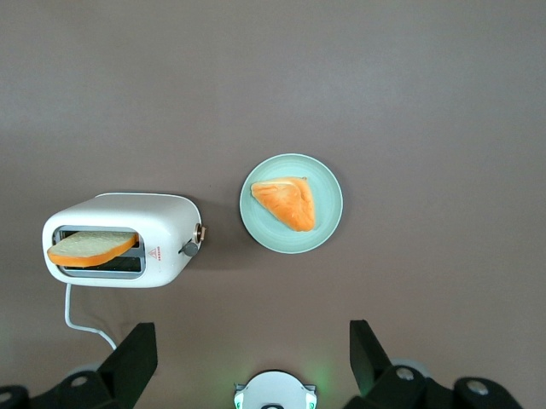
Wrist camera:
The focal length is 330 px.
Should someone push the cream-white toaster rightward, as the camera sees it, to bring it within the gripper's reach? -> yes
Suppose a grasp at the current spot misses the cream-white toaster. Seen from the camera, which side of the cream-white toaster did the empty grasp land on, right or left? -> right
